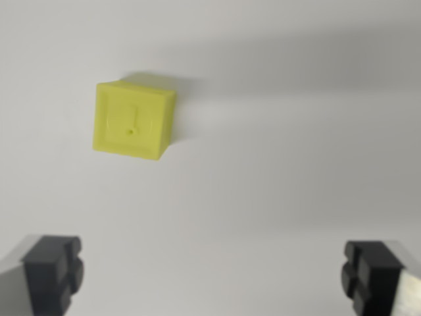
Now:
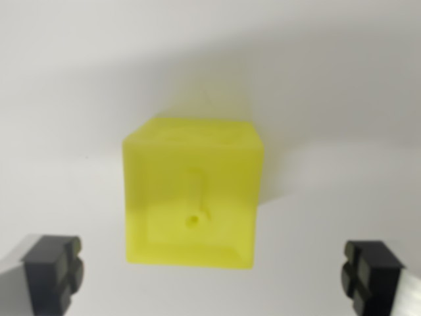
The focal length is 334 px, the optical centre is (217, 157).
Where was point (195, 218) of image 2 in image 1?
[131, 131]
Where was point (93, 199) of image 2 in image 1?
[78, 126]
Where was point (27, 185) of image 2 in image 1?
[40, 113]
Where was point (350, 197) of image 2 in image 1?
[230, 142]
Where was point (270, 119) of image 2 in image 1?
[186, 90]
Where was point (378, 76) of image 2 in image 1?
[247, 73]
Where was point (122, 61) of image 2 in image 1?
[104, 46]
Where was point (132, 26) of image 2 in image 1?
[112, 27]
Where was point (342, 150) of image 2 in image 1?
[226, 113]
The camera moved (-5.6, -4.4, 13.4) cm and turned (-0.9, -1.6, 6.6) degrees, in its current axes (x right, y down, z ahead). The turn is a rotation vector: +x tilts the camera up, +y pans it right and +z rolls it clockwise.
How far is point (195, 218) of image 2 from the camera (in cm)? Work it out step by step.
In image 1: (131, 131)
Lens distortion: small
Without the rotation = (131, 131) rotated by (0.9, 1.6, -6.6) degrees = (138, 135)
Shift in y = 135 - 218 = -83 px
Pixels from centre = 135 - 157 = -22 px
Depth = (focal length × move down - pixels from centre × move ahead) / shift = (334 × (-4.4) - (-22) × 13.4) / (-83) = (-1469.6 - (-294.8)) / (-83) = -1174.8 / (-83) = 14.2 cm
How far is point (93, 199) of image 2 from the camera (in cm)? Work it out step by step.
In image 1: (78, 126)
Lens distortion: small
Without the rotation = (78, 126) rotated by (0.9, 1.6, -6.6) degrees = (86, 137)
Shift in y = 137 - 199 = -62 px
Pixels from centre = 137 - 157 = -20 px
Depth = (focal length × move down - pixels from centre × move ahead) / shift = (334 × (-4.4) - (-20) × 13.4) / (-62) = (-1469.6 - (-268)) / (-62) = -1201.6 / (-62) = 19.4 cm
